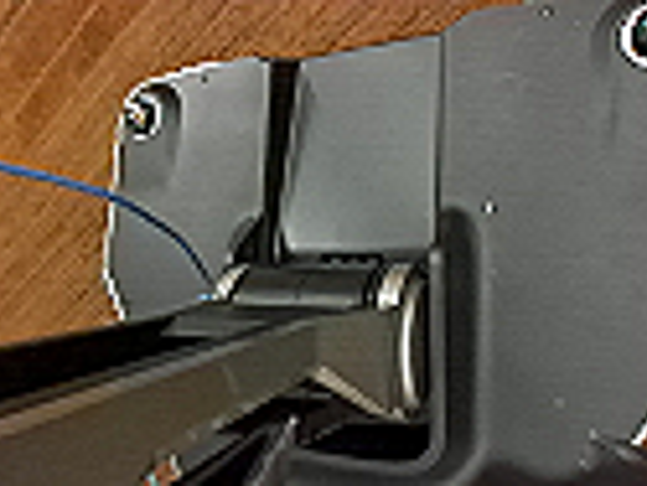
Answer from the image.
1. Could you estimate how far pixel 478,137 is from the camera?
Approx. 393 mm
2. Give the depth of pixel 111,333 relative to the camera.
Approx. 254 mm
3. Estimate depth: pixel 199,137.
Approx. 550 mm
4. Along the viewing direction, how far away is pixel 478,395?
Approx. 362 mm
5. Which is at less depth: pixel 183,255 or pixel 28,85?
Pixel 183,255
